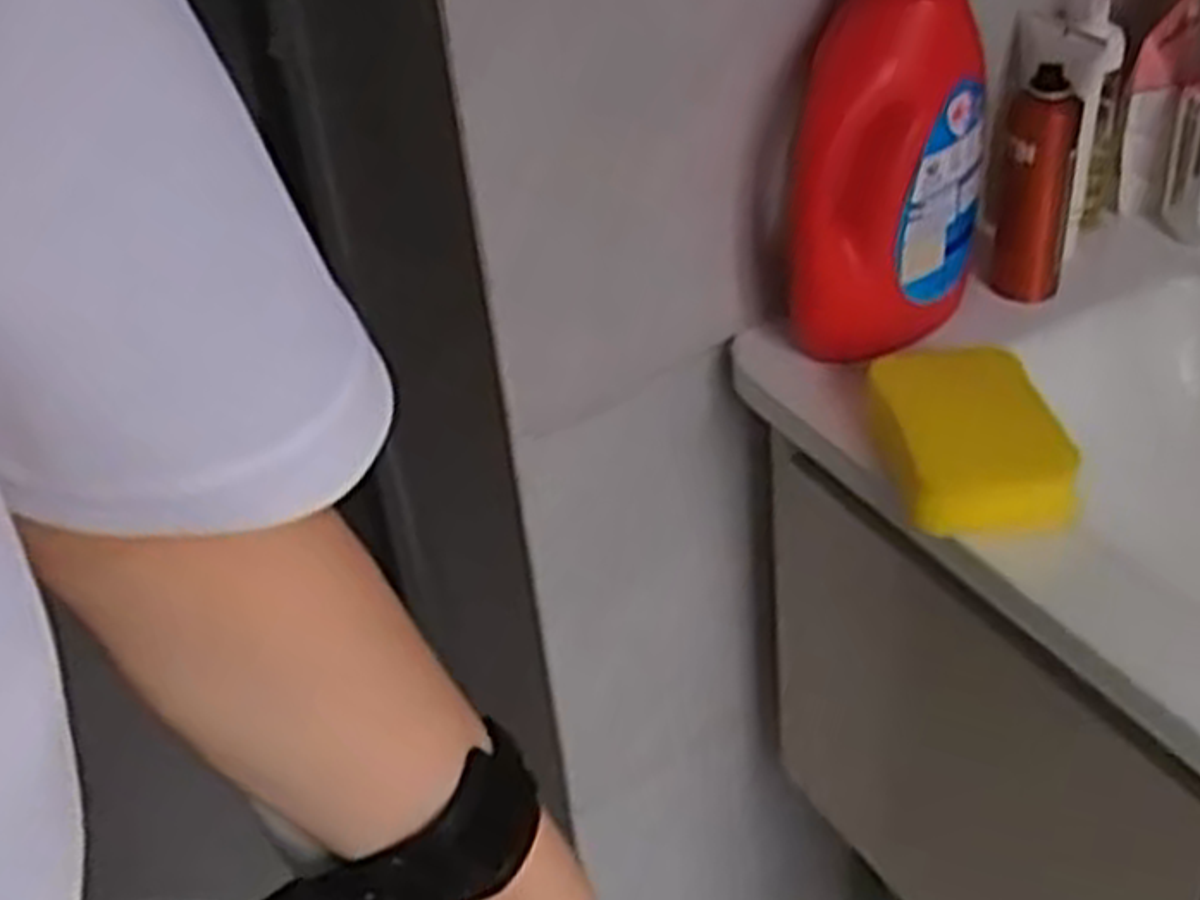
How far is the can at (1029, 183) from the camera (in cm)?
89.3
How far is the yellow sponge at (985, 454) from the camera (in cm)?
77.7
